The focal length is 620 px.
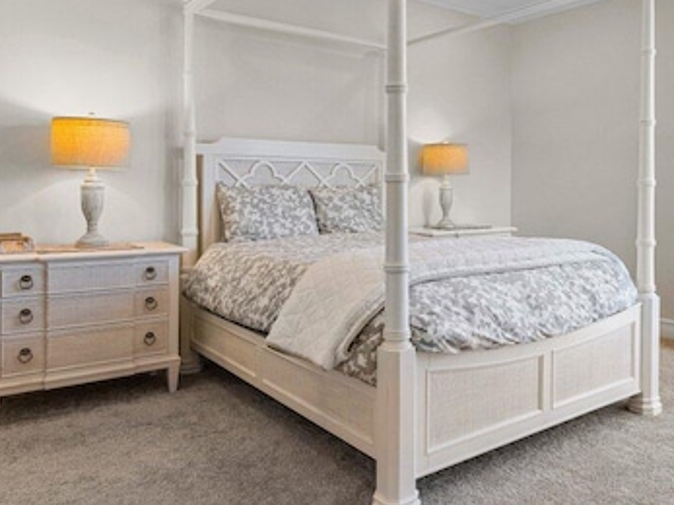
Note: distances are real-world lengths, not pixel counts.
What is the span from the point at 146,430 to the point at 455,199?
118 inches

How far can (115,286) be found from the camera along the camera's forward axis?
3.12 meters

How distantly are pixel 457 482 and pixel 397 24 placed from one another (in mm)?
1576

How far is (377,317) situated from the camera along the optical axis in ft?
6.87

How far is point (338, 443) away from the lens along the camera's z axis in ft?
8.47

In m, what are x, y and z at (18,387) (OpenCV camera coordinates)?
(-1.34, 0.56, 2.95)

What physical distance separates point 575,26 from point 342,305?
3533mm

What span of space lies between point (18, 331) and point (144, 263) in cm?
58

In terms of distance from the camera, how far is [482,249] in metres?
2.57

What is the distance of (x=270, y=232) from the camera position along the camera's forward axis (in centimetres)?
363

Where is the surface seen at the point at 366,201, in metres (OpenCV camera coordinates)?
(0.20, -0.34, 3.98)

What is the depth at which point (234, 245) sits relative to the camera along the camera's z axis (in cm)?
344

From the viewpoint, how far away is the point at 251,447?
8.48 ft

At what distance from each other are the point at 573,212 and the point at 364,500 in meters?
3.30

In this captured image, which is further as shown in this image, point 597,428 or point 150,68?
point 150,68

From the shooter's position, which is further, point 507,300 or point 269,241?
point 269,241

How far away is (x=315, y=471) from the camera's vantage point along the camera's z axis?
2.36 meters

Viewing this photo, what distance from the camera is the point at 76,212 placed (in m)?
3.48

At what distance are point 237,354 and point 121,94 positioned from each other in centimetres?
158

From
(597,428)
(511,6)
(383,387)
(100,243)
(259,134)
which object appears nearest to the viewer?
(383,387)

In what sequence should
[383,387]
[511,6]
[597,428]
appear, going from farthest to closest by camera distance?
[511,6]
[597,428]
[383,387]

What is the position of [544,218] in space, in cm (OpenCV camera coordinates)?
(172, -28, 493)

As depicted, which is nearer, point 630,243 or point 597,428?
point 597,428
